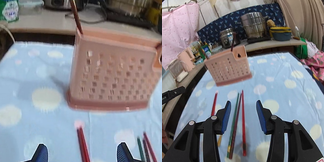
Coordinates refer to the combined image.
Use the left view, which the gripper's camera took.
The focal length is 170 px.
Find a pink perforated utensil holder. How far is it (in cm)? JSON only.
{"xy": [113, 73], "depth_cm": 28.7}
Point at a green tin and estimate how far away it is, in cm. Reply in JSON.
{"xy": [5, 2], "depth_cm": 56.4}
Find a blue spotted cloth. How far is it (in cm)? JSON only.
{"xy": [15, 116], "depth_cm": 29.7}
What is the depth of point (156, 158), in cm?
27.3
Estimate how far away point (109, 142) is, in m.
0.290
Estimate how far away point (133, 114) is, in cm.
34.8
